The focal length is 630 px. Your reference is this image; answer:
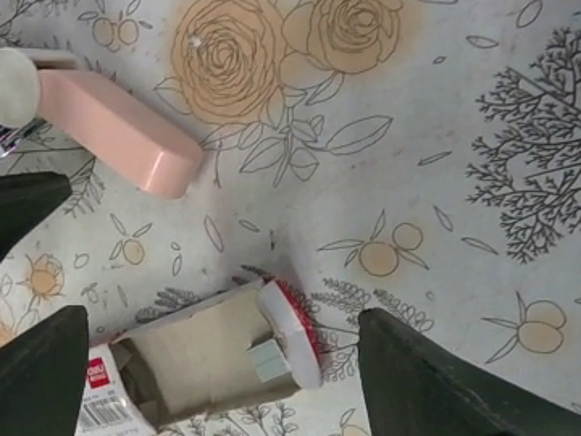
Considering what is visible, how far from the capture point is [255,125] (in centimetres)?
19.7

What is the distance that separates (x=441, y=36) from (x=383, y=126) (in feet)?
0.091

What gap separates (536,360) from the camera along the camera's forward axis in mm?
177

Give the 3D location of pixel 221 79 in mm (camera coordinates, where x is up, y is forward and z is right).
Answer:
(43, 199, -22)

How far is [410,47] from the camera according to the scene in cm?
17.6

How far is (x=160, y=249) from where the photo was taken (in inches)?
8.65

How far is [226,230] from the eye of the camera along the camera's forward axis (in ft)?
0.682

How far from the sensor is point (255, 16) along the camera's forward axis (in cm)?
19.1

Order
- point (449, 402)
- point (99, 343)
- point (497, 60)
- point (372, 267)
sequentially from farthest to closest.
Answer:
1. point (99, 343)
2. point (372, 267)
3. point (497, 60)
4. point (449, 402)

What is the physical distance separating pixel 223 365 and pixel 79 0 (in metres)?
0.136

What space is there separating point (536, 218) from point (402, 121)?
43 millimetres

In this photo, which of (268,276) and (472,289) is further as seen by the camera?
(268,276)

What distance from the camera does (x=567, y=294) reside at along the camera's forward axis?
172 millimetres

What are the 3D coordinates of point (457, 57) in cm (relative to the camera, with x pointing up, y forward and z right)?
(4.2, 17.2, 4.3)

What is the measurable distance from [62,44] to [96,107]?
1.81 inches

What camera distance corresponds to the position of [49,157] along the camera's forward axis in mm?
232

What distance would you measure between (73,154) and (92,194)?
17 millimetres

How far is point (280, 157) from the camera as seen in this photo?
19.6cm

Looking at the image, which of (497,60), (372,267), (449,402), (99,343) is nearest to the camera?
(449,402)

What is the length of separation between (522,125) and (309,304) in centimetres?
8.0

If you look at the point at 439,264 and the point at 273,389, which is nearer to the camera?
the point at 439,264

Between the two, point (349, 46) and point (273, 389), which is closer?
point (349, 46)

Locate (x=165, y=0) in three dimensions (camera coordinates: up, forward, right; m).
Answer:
(0.070, 0.202, -0.040)
